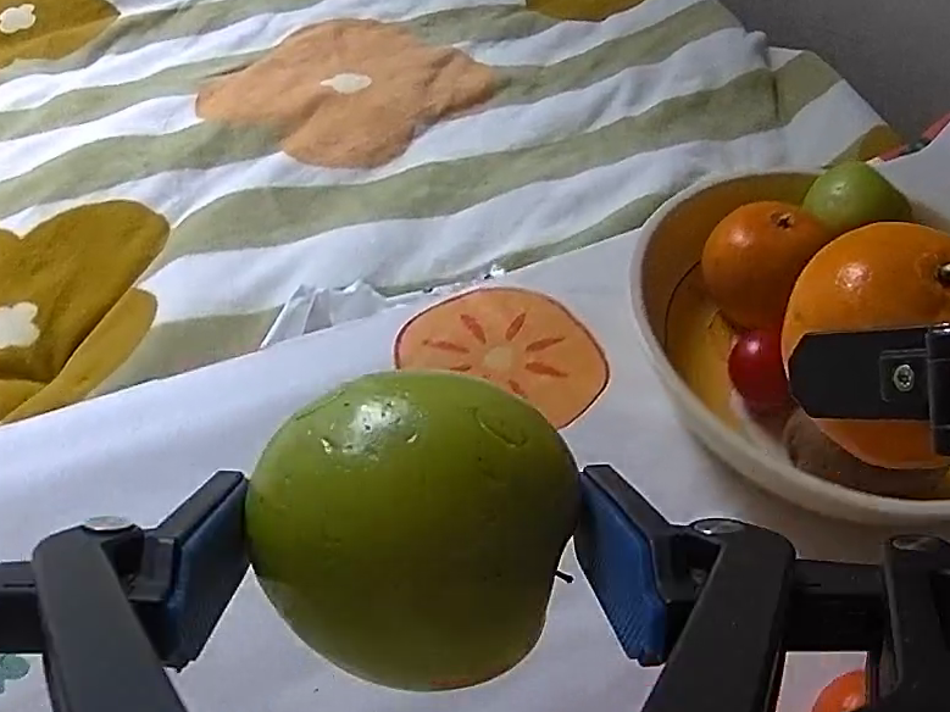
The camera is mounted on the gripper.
What does the green apple near (414, 507) measure across (cm)? Leave out the unit.
=> 4.7
Which of these is closer to the viewer: the bowl near (698, 343) or the green apple near (414, 507)?
=> green apple
How far off is the small orange fruit near (759, 249) from whoever took this picture (cm)? Leave out the unit.
=> 34.5
